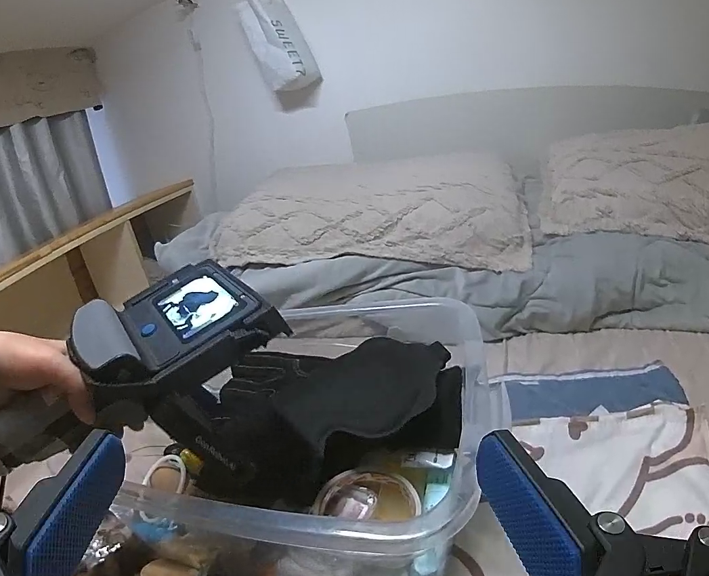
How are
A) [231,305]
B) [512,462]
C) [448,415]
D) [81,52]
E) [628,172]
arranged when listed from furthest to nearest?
[81,52] > [628,172] > [448,415] > [231,305] > [512,462]

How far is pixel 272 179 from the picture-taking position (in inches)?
41.20

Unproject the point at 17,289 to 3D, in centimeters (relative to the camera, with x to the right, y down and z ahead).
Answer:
(-91.3, -1.1, 87.2)

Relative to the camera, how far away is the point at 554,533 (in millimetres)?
73

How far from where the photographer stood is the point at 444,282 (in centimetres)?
74.2

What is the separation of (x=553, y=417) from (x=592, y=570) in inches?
18.43

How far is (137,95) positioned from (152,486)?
1322 millimetres

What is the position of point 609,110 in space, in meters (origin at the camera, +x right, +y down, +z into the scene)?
(0.728, -0.499, 0.936)

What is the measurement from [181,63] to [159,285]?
3.901 ft

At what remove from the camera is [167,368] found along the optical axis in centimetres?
22.2

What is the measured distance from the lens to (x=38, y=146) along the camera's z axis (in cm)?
97.8

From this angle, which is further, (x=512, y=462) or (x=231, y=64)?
(x=231, y=64)

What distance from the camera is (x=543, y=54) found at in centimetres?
93.1

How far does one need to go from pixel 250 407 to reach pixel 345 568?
0.575 feet

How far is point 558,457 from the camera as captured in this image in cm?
40.7

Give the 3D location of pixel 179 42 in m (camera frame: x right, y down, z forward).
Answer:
(-0.536, -0.809, 1.097)

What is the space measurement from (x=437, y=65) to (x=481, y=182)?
453 millimetres

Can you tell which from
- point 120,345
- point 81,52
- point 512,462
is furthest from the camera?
point 81,52

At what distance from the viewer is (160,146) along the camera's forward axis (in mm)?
1273

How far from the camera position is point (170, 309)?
0.854 ft

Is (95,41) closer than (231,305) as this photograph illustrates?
No

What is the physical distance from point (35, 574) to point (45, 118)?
56.76 inches

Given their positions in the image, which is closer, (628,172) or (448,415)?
(448,415)
